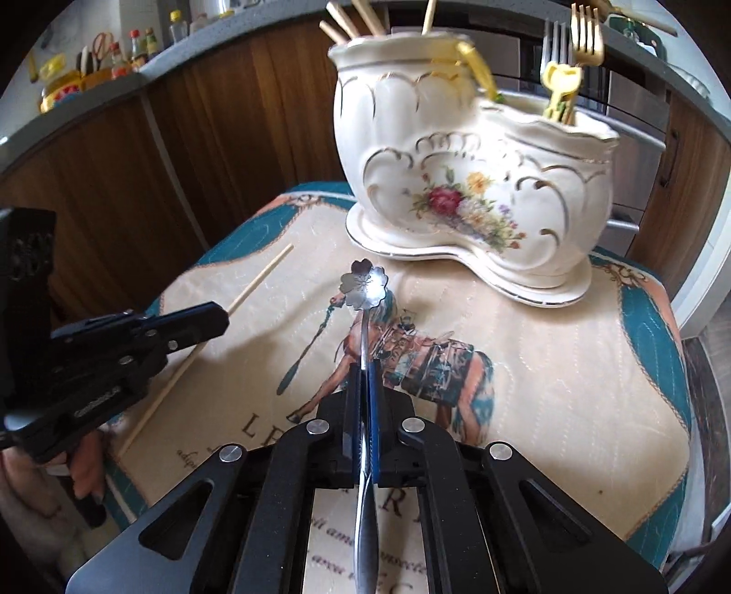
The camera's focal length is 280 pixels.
How far do you reckon the spot at (232, 504) is from the spot at (421, 391) (centimeters)? Number only.
=> 10.5
How far do you reckon the spot at (190, 157) is from the spot at (168, 257) (centimeters)? Number only.
=> 21.2
How far do you reckon the spot at (157, 267) is from the spot at (527, 259) (centimeters)? Number only.
=> 59.8
Is the spot at (421, 391) more remote from the camera than the spot at (168, 257)? (Y/N)
=> N
